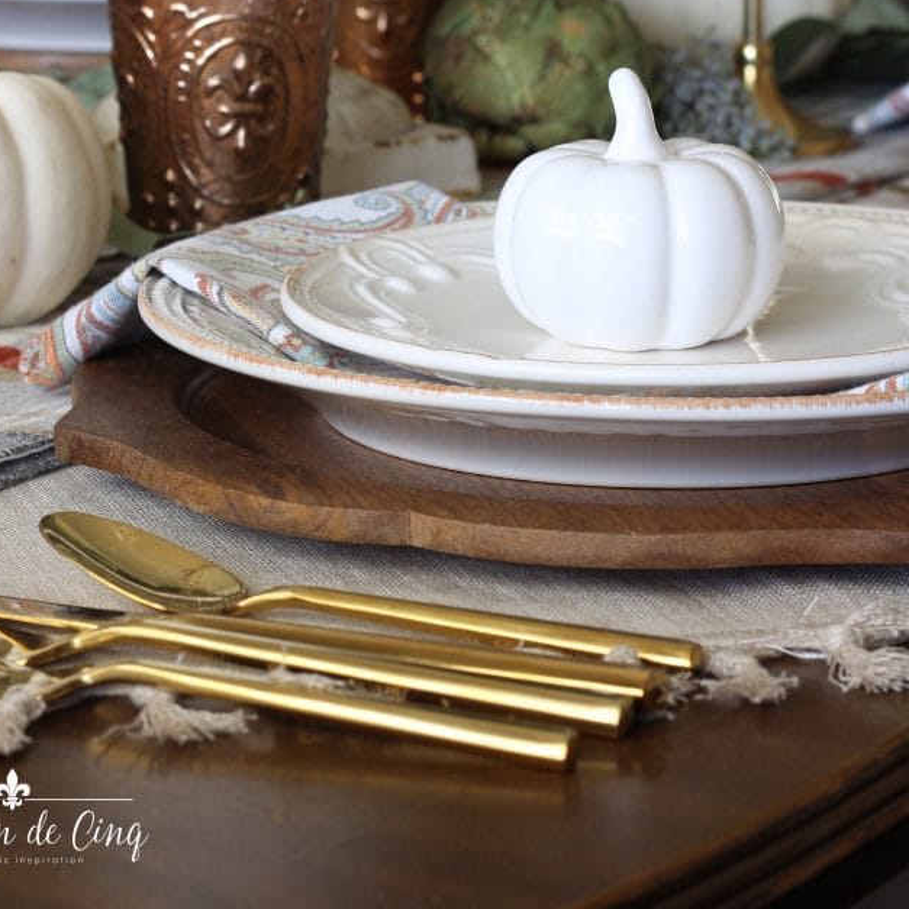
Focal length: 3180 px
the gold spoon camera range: 0.862 m
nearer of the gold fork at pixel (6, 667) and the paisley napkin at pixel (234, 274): the gold fork
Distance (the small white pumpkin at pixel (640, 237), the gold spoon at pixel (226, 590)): 0.162 m
